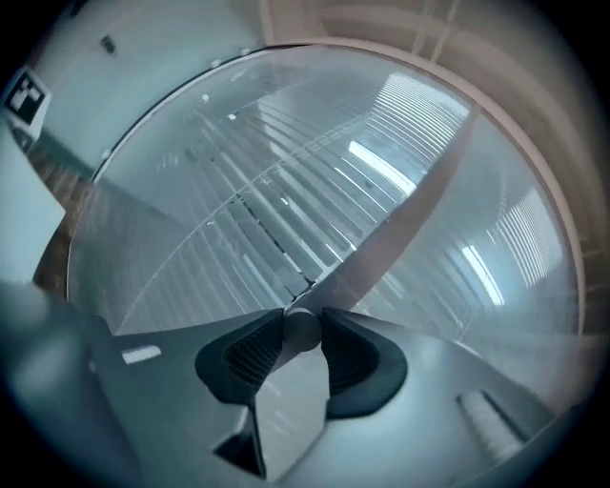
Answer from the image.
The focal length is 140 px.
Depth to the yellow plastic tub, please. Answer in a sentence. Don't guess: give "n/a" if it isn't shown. n/a
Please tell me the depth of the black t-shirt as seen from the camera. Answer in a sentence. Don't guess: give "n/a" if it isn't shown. n/a
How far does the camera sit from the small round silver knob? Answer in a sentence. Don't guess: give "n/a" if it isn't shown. That's 9.0 cm.
